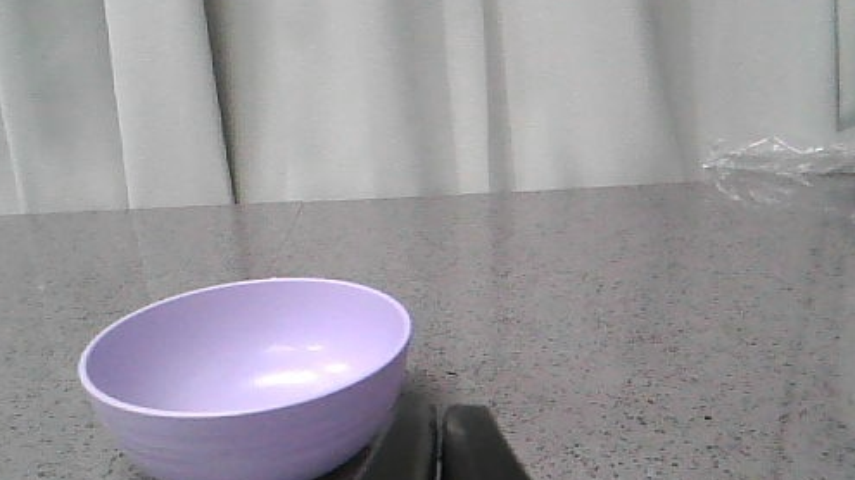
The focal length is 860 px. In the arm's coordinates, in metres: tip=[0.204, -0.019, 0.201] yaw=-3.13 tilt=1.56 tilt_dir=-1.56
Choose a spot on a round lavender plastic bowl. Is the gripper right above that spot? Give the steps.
Round lavender plastic bowl: at (247, 378)
Going straight down, the gripper lands: below the picture
Offset right in the picture ≈ -0.091 m
Offset up in the picture ≈ 0.255 m
Picture right, in the arm's axes = (cos(yaw), sin(yaw)) = (cos(-3.13), sin(-3.13)) = (-1.000, -0.012)
Picture up, in the arm's axes = (-sin(yaw), cos(yaw)) = (0.012, -1.000)
Move = offset right × picture right + offset up × picture up = -0.091 × (-1.000, -0.012) + 0.255 × (0.012, -1.000) = (0.094, -0.254) m
Target = tip + move = (0.204, -0.019) + (0.094, -0.254) = (0.298, -0.273) m
Length of the move = √(0.094² + (-0.254)²) = 0.271 m
Lined up (within 0.02 m)? 0.271 ≥ 0.02, so no
